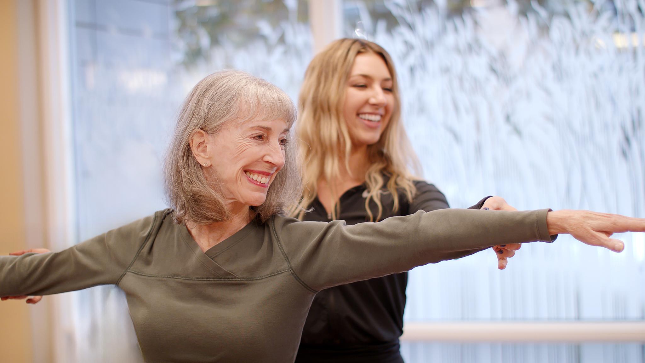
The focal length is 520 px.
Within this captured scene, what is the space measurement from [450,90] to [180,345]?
1.80 meters

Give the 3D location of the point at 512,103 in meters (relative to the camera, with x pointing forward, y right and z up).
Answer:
(2.38, 0.88, 0.36)

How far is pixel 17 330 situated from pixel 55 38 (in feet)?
5.09

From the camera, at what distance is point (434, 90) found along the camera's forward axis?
246 cm

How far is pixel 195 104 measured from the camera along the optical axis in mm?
1144

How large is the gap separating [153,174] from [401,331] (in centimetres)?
174

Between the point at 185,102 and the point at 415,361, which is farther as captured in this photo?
the point at 415,361

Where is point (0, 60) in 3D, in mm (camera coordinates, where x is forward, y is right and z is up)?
(2604, -1628, 612)

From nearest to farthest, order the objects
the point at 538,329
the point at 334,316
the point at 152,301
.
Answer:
1. the point at 152,301
2. the point at 334,316
3. the point at 538,329

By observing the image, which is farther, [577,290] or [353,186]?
[577,290]

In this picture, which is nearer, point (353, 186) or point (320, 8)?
point (353, 186)

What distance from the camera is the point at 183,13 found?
2768 millimetres

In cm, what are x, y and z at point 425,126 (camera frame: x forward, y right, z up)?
(247, 49, 26)

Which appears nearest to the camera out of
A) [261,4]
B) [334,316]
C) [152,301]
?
[152,301]

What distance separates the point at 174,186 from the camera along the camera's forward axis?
119cm

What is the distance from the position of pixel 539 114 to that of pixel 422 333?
114 centimetres

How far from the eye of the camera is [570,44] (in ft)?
7.64

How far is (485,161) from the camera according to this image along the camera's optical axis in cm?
240

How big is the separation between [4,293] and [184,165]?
1.78ft

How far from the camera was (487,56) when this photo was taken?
2.40 m

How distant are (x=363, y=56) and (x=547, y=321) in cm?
149

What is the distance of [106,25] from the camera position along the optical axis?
9.30 ft

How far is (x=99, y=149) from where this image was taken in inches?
111
